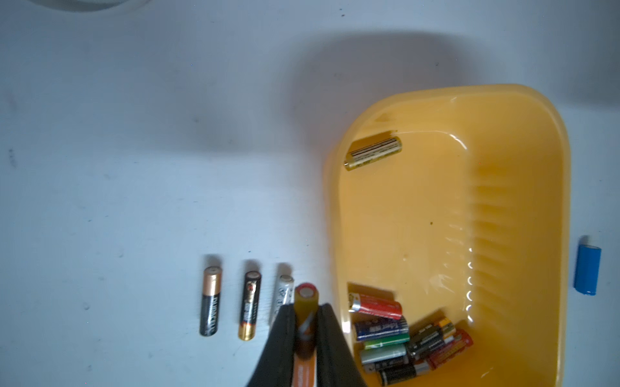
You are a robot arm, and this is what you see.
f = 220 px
Q: In this picture, how far from the camera is pixel (106,182)? Report lengths in inches.
A: Roughly 6.3 inches.
Q: How do pixel (129,106) and pixel (477,290) compare, which is closer to the camera?
A: Pixel (129,106).
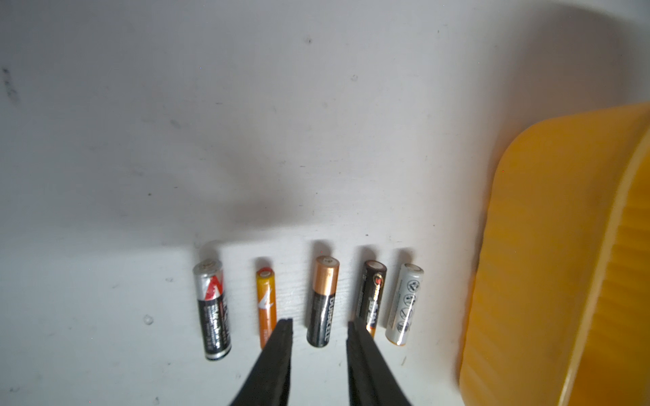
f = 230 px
Q: In this picture, how far from the camera is pixel (317,180)? Report lengths in inches.
A: Roughly 5.0 inches.
Q: How do pixel (468,238) and pixel (224,367) compare, which is closer to the camera?
A: Pixel (224,367).
